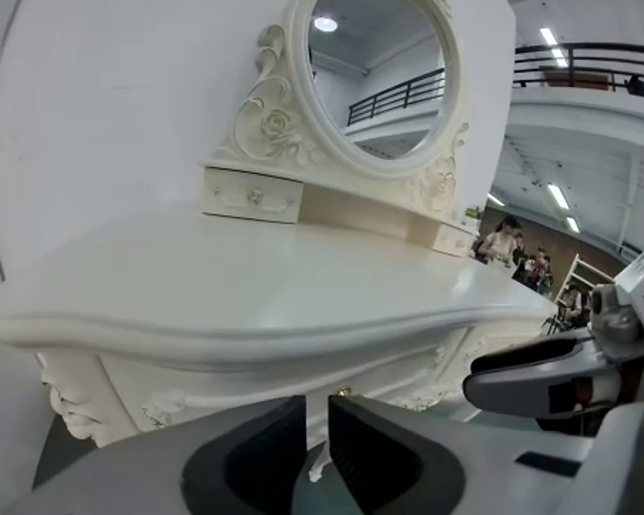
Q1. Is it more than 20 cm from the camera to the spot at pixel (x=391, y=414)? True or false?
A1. False

